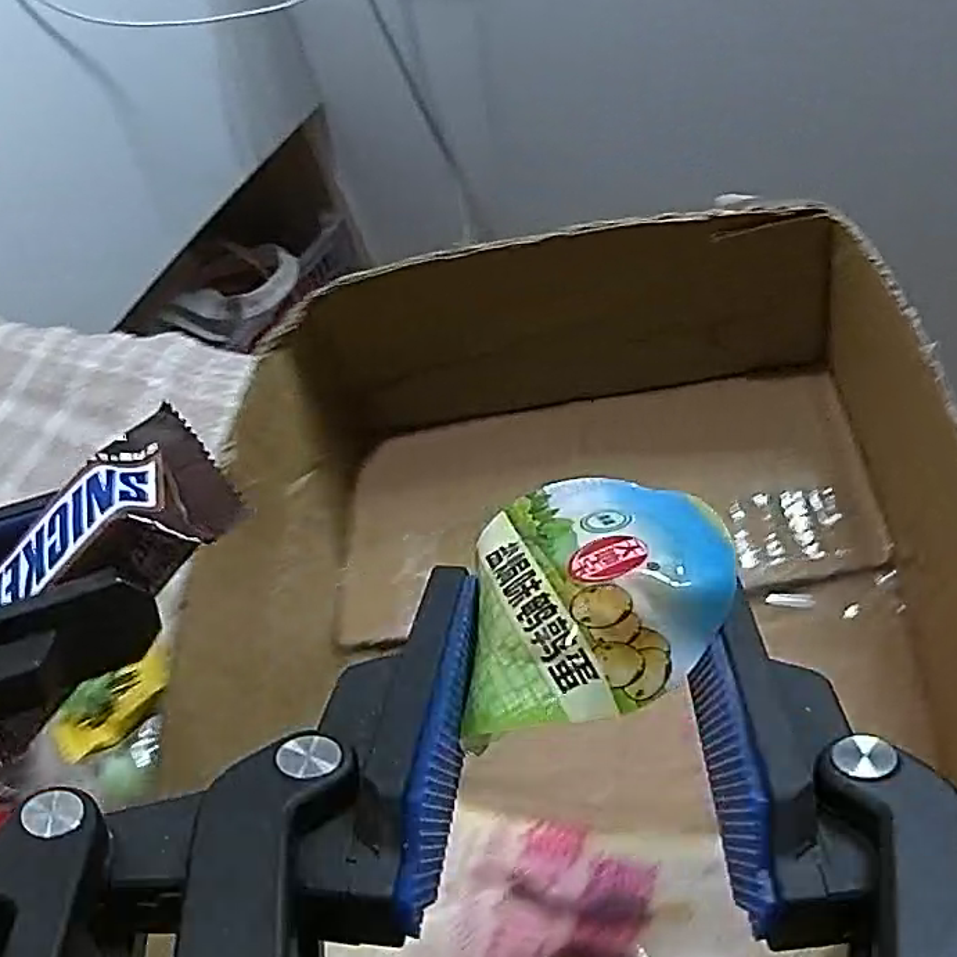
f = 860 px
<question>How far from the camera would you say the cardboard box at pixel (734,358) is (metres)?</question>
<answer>~0.261 m.</answer>
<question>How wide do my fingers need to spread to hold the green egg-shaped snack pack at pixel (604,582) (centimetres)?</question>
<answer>~3.2 cm.</answer>
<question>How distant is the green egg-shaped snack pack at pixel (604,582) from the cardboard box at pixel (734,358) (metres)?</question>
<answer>~0.166 m.</answer>
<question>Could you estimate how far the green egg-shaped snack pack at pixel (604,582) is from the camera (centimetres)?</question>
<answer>~10.5 cm.</answer>
